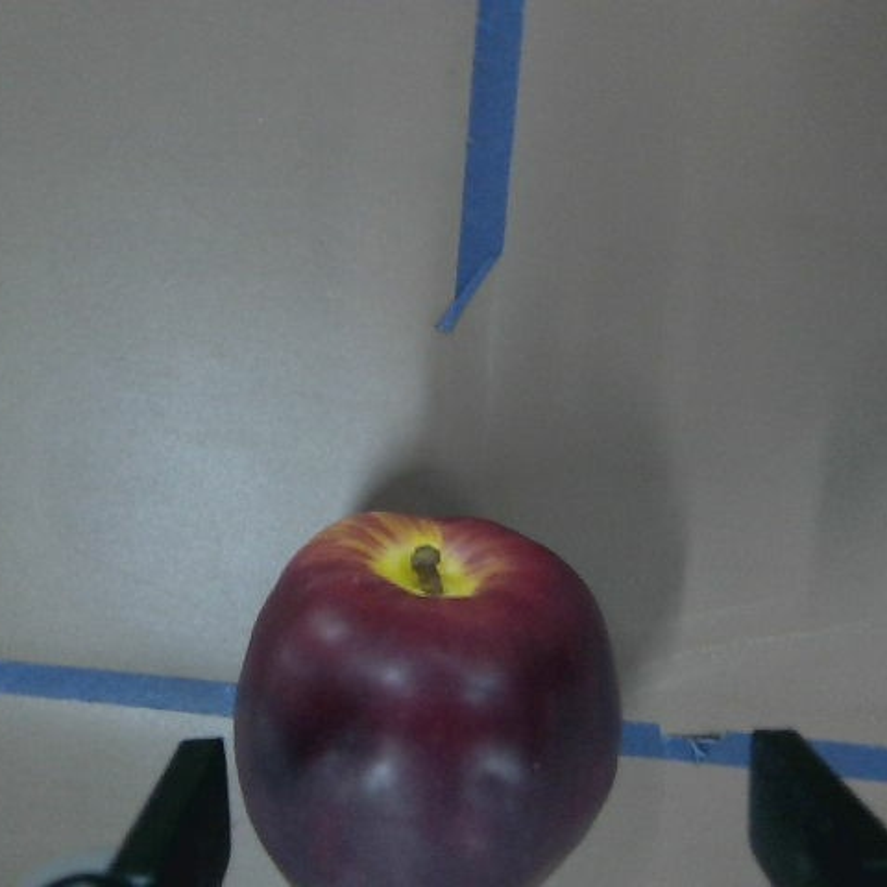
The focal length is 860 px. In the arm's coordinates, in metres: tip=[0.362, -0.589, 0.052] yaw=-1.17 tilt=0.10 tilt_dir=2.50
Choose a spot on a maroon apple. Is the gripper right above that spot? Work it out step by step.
Maroon apple: at (429, 706)
Where the gripper would land: (482, 752)
Gap right in the picture ≈ -0.009 m
Gap up in the picture ≈ 0.016 m
Picture right, in the arm's axes = (cos(yaw), sin(yaw)) = (cos(-1.17), sin(-1.17)) = (0.390, -0.921)
Picture up, in the arm's axes = (-sin(yaw), cos(yaw)) = (0.921, 0.390)
Move = gap right × picture right + gap up × picture up = -0.009 × (0.390, -0.921) + 0.016 × (0.921, 0.390) = (0.011, 0.015) m
Goal = tip + move = (0.362, -0.589) + (0.011, 0.015) = (0.373, -0.574) m
Length of the move = √(0.011² + 0.015²) = 0.019 m
Lined up (within 0.02 m)? 0.019 < 0.02, so yes
